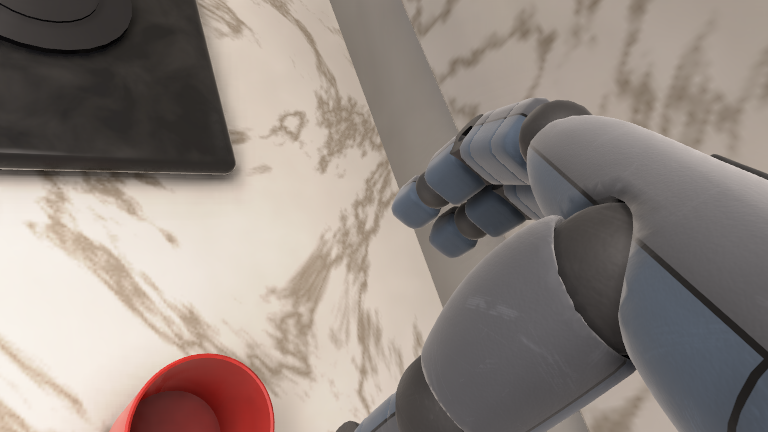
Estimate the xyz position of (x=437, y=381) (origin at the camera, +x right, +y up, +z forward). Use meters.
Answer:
(0.009, -0.028, 0.081)

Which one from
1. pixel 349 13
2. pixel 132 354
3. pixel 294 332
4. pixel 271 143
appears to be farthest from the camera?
pixel 349 13

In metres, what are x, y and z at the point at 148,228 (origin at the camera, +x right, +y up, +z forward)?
(-0.190, -0.010, 0.386)

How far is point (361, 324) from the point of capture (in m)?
0.461

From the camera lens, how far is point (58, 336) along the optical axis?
0.319 m

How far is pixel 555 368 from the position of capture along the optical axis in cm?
6.9

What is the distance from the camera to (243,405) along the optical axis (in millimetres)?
310

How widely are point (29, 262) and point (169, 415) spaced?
142 millimetres

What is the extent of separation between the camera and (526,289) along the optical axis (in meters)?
0.071

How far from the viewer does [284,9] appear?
0.615 m

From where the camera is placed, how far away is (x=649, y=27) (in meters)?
0.507

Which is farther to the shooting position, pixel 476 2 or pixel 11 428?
pixel 476 2

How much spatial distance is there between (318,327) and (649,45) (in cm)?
44.8

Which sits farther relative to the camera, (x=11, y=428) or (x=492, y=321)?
(x=11, y=428)

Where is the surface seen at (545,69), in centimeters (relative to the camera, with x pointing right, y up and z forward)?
(20.3, 18.4, 60.1)

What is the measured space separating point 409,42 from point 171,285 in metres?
0.664

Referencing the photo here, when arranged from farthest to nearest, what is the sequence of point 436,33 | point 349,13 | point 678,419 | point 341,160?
point 349,13
point 436,33
point 341,160
point 678,419

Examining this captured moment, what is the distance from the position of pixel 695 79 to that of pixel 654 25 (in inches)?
2.93

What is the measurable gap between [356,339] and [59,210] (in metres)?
0.263

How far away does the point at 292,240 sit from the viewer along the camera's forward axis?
460 mm

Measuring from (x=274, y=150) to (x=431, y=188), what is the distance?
0.360m

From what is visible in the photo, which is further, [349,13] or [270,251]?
[349,13]

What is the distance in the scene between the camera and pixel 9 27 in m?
0.366
